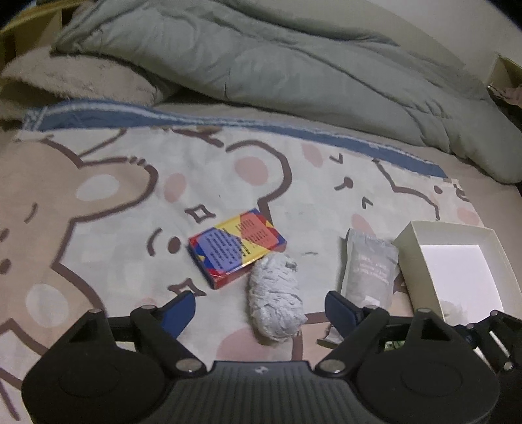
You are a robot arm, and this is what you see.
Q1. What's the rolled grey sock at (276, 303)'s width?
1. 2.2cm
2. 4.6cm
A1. 2. 4.6cm

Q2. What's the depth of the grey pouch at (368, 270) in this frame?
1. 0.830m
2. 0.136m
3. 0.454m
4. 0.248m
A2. 4. 0.248m

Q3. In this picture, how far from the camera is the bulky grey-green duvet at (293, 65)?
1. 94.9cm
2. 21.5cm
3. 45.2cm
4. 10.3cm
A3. 3. 45.2cm

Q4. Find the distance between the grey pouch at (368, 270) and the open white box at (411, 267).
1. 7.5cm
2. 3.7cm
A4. 1. 7.5cm

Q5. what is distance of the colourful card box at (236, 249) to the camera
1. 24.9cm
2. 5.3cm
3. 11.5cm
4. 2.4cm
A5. 1. 24.9cm

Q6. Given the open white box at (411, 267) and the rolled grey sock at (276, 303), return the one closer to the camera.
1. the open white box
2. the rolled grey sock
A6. 2. the rolled grey sock

